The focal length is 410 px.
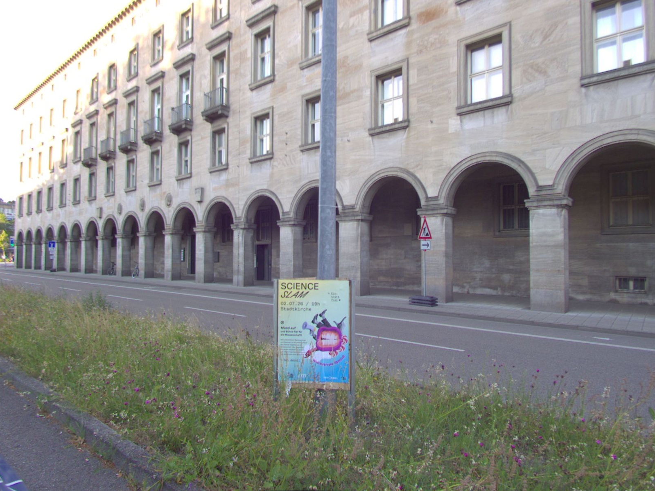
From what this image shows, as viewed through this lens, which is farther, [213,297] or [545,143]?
[213,297]

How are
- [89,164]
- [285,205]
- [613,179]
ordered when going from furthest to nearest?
[89,164], [285,205], [613,179]

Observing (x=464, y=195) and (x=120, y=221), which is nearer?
(x=464, y=195)

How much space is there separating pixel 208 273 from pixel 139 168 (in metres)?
11.0

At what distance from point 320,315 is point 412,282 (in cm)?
815

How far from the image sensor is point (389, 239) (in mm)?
20052

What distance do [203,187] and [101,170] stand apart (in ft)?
49.2

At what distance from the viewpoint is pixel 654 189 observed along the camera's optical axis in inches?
547

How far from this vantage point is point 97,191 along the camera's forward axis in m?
33.7

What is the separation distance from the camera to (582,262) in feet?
49.6

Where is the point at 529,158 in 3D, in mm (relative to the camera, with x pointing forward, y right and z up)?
(13047, 6233, 2612)

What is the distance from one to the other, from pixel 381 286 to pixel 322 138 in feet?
55.6

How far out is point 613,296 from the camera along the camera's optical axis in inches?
571

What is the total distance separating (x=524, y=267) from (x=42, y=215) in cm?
4701

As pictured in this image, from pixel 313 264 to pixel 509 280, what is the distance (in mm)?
10200

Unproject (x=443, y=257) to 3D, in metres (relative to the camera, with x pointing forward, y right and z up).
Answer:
(14.67, 4.07, -0.43)

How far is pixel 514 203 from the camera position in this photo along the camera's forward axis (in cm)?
1681

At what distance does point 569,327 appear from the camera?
422 inches

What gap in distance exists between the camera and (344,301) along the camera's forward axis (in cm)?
1546

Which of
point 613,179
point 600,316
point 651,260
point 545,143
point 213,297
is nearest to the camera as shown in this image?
point 600,316

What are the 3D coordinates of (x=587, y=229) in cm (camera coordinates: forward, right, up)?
(1505, 918, 55)

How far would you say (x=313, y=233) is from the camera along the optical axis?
23.2 meters

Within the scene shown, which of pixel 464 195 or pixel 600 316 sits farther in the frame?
pixel 464 195
